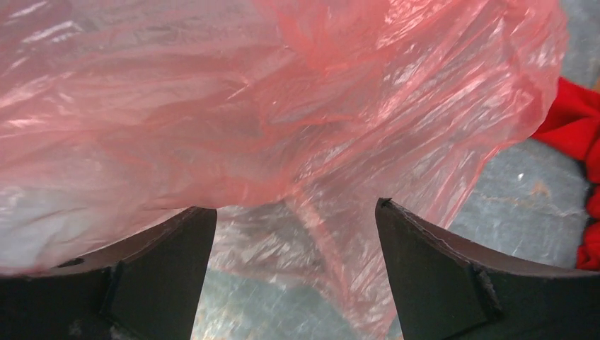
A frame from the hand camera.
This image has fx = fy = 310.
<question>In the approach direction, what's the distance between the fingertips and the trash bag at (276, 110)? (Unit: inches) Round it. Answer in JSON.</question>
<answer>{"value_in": 3}</answer>
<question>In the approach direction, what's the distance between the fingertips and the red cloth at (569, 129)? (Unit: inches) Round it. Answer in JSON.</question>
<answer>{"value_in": 3}</answer>
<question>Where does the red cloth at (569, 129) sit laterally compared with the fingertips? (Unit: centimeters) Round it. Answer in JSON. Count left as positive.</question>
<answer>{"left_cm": -20}</answer>
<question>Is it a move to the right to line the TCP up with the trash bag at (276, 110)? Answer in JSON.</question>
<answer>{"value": false}</answer>
